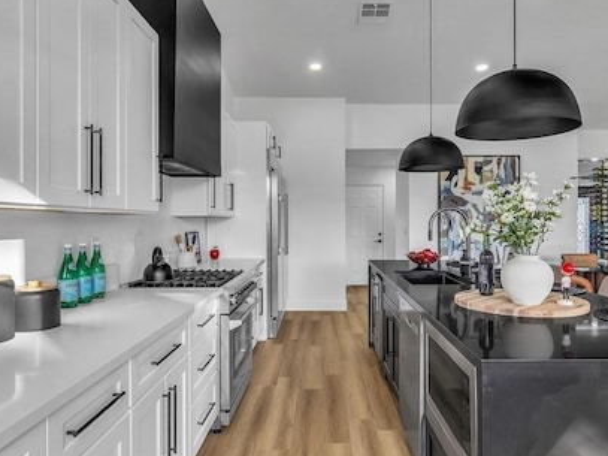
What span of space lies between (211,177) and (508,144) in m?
5.17

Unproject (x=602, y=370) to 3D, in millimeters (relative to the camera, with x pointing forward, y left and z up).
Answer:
(1264, -902, -427)

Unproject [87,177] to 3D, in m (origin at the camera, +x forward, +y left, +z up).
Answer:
(1.85, 0.89, 0.21)

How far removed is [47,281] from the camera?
2076 millimetres

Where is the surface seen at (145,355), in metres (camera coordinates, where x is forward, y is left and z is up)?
(1.58, 0.56, -0.45)

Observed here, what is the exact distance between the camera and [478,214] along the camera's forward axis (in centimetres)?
653

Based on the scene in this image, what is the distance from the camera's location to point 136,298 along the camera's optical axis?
2.35 meters

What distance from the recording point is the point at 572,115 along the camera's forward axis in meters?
1.82

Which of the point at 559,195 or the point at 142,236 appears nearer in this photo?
the point at 559,195

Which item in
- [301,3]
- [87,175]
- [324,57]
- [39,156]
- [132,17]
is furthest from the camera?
[324,57]

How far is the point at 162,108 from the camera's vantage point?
2543 millimetres

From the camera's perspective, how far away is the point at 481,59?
16.2 feet

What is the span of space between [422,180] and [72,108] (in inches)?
230

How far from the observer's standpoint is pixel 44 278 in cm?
205

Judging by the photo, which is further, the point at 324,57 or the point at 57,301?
the point at 324,57

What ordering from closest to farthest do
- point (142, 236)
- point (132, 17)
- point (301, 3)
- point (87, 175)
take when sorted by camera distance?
point (87, 175)
point (132, 17)
point (142, 236)
point (301, 3)

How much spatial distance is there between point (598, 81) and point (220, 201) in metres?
5.03

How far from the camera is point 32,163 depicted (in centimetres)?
148

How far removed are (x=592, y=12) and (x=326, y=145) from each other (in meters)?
3.53

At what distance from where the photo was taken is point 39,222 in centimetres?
202

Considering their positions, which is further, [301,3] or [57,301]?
[301,3]

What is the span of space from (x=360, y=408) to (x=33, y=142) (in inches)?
100

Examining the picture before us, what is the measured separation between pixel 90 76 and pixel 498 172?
20.6ft
